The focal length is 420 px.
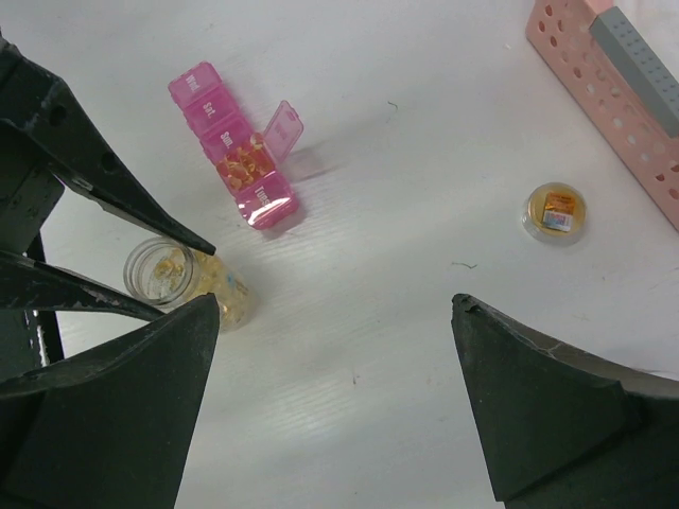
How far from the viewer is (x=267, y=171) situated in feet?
0.983

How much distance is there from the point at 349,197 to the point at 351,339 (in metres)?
0.105

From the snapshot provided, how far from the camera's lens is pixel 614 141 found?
0.936ft

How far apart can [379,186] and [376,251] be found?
0.165 ft

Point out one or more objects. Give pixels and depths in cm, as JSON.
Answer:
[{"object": "round jar lid", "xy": [557, 210], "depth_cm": 27.7}, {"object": "containers", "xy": [228, 143], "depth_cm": 30.7}]

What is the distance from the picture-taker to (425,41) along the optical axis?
0.330m

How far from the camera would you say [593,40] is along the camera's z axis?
25.3 cm

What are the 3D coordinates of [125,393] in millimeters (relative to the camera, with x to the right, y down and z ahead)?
(-44, 29, 85)

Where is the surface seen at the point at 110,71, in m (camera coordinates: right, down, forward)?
(-0.201, -0.163, 0.361)

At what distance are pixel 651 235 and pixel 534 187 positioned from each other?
8.3cm

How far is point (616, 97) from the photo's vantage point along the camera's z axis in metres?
0.260

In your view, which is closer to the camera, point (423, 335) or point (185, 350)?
point (185, 350)

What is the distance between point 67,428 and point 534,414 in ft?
0.293

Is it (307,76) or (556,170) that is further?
(307,76)

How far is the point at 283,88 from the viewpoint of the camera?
337 mm

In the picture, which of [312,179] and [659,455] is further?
[312,179]

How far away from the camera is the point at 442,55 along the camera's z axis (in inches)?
12.80

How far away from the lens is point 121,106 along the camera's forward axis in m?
0.353
